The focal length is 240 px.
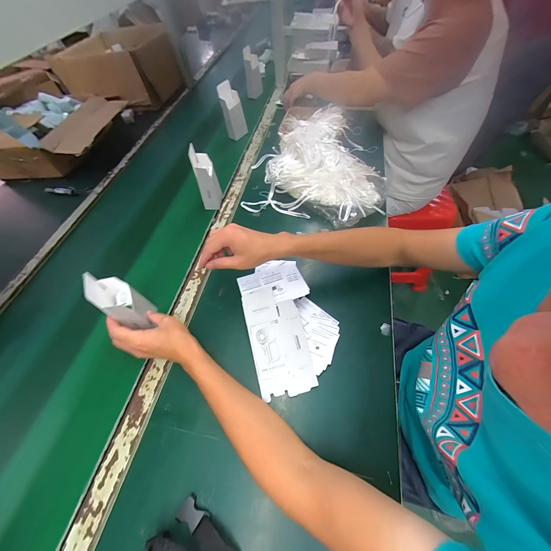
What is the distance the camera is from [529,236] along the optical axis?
0.263m

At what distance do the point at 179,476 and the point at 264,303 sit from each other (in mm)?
295

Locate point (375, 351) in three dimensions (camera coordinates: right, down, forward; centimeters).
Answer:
(18.1, 13.7, 43.6)

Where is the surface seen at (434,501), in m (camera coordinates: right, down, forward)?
(0.278, 0.395, 0.422)

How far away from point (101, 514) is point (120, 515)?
27mm

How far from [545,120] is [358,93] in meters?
1.728

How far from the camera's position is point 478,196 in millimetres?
1364

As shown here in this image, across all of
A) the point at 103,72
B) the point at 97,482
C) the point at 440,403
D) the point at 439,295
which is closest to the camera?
the point at 440,403

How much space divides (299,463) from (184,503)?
0.186 m

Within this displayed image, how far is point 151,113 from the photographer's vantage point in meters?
1.003

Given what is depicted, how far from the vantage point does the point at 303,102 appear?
868mm

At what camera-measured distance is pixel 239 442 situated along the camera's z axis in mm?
325

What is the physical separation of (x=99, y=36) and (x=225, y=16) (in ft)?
2.654

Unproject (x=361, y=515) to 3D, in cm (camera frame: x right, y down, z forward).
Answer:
(8.7, 24.1, 24.3)

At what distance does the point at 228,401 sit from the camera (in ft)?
1.177

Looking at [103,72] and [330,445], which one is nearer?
[330,445]

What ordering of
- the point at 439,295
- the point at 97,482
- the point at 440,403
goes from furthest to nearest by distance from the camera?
the point at 439,295 > the point at 97,482 > the point at 440,403

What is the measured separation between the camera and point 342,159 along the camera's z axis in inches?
24.82

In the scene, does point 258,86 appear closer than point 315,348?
No

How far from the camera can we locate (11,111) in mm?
758

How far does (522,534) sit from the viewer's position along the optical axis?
177 mm

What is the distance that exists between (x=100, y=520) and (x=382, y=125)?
3.502ft

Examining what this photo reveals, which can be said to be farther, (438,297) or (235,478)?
(438,297)
